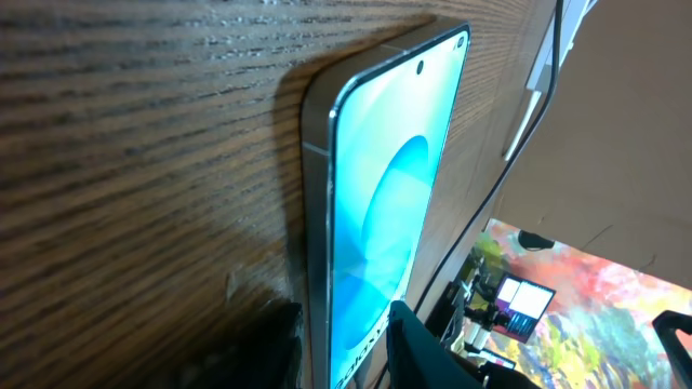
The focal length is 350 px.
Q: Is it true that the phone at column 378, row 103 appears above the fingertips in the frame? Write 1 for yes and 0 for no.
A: 1
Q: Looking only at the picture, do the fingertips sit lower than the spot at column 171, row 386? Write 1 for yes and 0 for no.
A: 0
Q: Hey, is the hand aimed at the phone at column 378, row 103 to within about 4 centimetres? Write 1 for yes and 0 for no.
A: 0
